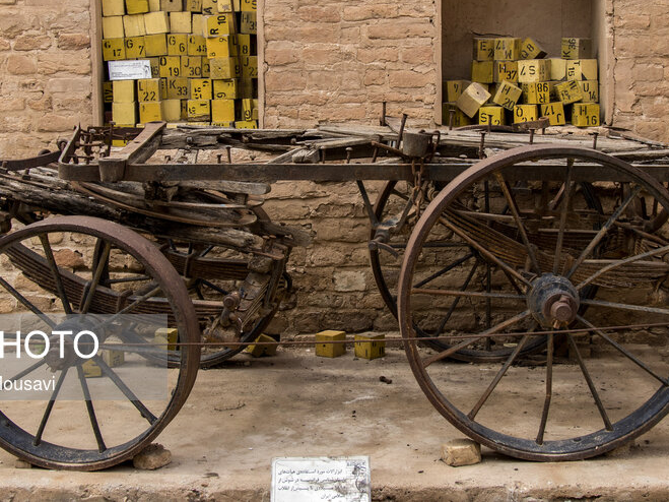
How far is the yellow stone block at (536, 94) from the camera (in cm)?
586.3
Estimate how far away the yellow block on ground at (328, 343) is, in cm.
533.6
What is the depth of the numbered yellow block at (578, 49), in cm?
605.9
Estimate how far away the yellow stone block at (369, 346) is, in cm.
526.2
